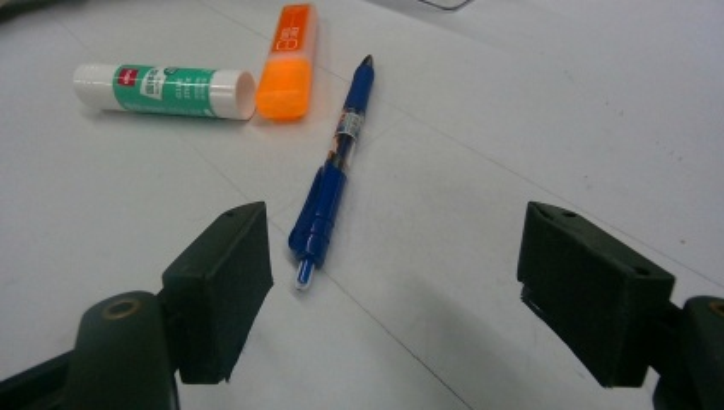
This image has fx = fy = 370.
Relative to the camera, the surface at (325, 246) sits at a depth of 14.6cm.
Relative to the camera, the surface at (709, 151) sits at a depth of 17.0cm.
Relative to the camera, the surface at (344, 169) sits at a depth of 16.9cm.
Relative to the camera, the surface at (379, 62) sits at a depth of 23.0cm.
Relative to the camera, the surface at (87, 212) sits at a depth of 17.3cm.
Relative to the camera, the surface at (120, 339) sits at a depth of 5.6cm.
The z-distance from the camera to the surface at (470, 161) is 17.5cm.
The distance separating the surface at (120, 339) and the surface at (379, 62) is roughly 21.1cm.
